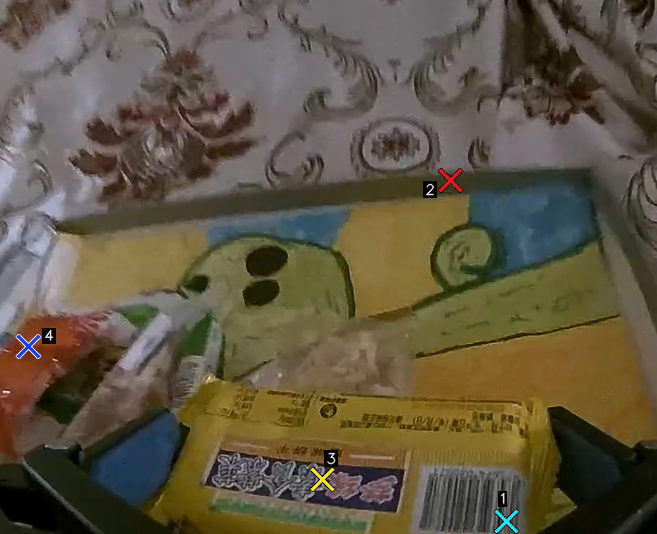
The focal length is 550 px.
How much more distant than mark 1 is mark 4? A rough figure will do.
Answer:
Around 13 centimeters.
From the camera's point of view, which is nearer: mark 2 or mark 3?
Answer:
Mark 3.
